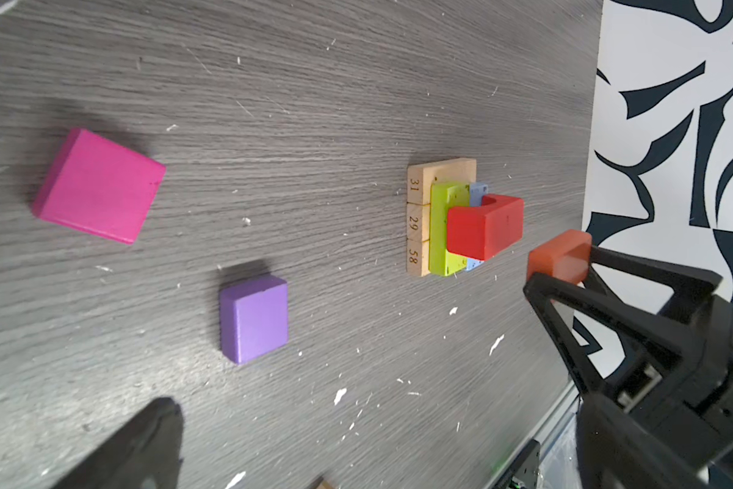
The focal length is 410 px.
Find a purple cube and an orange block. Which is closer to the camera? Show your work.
Purple cube: pixel (253, 318), depth: about 18.8 cm
Orange block: pixel (558, 258), depth: about 23.1 cm
Comparison: 18.8 < 23.1
Answer: purple cube
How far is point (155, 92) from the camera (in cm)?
16.2
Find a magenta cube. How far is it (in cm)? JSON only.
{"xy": [97, 187], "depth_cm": 13.8}
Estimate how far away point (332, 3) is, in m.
0.225
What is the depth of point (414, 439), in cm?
33.2
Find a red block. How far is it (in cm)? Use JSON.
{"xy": [483, 224], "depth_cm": 26.0}
